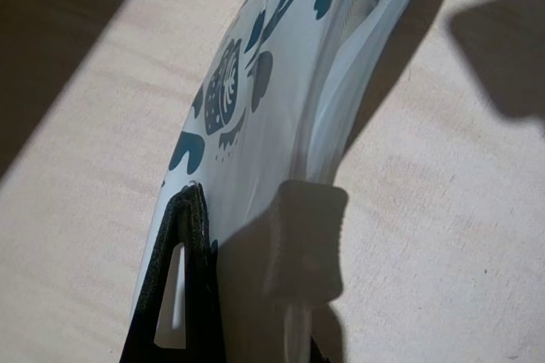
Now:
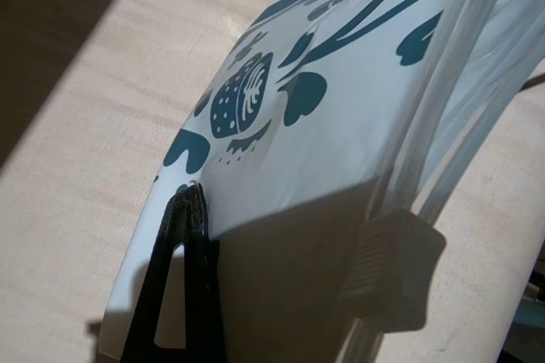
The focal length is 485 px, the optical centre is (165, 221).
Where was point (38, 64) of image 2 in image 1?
[62, 43]
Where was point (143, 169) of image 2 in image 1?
[167, 150]
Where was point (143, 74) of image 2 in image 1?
[171, 51]
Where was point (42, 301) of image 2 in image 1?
[57, 289]
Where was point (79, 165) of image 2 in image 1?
[100, 147]
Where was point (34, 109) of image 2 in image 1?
[57, 89]
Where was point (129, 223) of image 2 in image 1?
[151, 207]
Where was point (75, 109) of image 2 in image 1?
[98, 88]
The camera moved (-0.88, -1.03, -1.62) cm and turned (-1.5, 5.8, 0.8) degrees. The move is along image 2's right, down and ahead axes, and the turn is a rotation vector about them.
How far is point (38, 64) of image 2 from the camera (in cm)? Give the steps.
Match in image 1: (62, 43)
Lens distortion: small
Without the rotation = (62, 43) rotated by (1.5, -5.8, -0.8) degrees = (5, 25)
Shift in y = 25 - 64 = -39 px
Pixels from centre = 25 - 221 = -196 px
Depth = (focal length * move down - pixels from centre * move ahead) / shift = (485 * (-1.03) - (-196) * (-1.62)) / (-39) = (-499.55 - 317.52) / (-39) = -817.07 / (-39) = 21.0 cm
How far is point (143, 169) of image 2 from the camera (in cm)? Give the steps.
Match in image 1: (167, 150)
Lens distortion: small
Without the rotation = (167, 150) rotated by (1.5, -5.8, -0.8) degrees = (117, 137)
Shift in y = 137 - 169 = -32 px
Pixels from centre = 137 - 221 = -84 px
Depth = (focal length * move down - pixels from centre * move ahead) / shift = (485 * (-1.03) - (-84) * (-1.62)) / (-32) = (-499.55 - 136.08) / (-32) = -635.63 / (-32) = 19.9 cm
